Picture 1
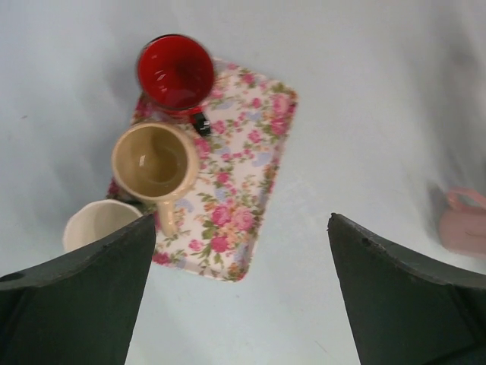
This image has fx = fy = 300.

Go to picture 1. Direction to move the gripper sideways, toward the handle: left.
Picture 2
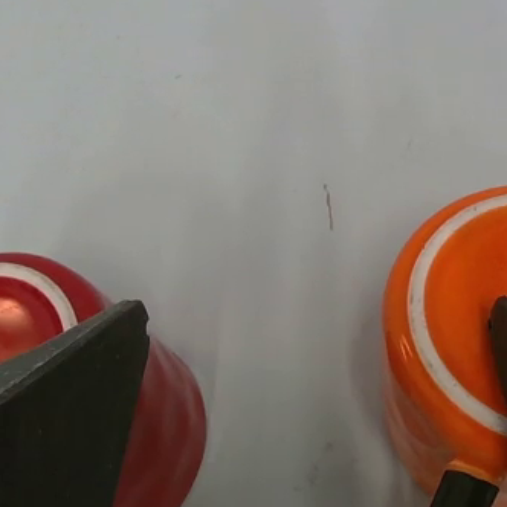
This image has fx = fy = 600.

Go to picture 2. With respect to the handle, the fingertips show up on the left side of the frame.
